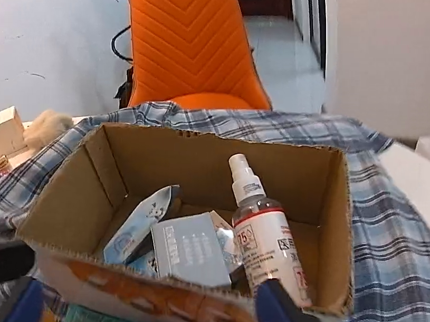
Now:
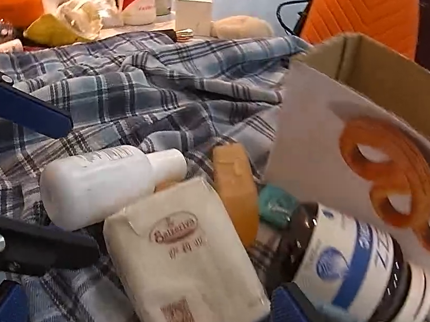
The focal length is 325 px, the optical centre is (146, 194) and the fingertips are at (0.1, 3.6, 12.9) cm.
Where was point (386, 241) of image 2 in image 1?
out of view
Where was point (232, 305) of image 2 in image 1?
out of view
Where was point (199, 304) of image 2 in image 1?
out of view
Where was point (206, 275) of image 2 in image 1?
out of view
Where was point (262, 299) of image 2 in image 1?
out of view
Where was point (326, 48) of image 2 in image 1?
[69, 164]
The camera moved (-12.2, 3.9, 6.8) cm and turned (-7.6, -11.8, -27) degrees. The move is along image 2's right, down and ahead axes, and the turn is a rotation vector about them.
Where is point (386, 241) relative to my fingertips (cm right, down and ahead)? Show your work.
In image 1: out of view, so can't triangulate
Estimated depth ≈ 12.0 cm
Right of the camera ≈ 11.2 cm
Down from the camera ≈ 2.2 cm
From the fingertips = (right, down, depth) − fingertips = (11.2, 2.2, 12.0) − (0.1, 3.6, 12.9) = (11.1, -1.4, -0.9) cm
Between the fingers? no
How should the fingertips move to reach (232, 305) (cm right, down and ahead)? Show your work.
In image 1: out of view, so can't triangulate
Estimated depth ≈ 13.1 cm
Right of the camera ≈ 3.7 cm
Down from the camera ≈ 4.8 cm
From the fingertips = (right, down, depth) − fingertips = (3.7, 4.8, 13.1) − (0.1, 3.6, 12.9) = (3.6, 1.2, 0.2) cm
Between the fingers? maybe
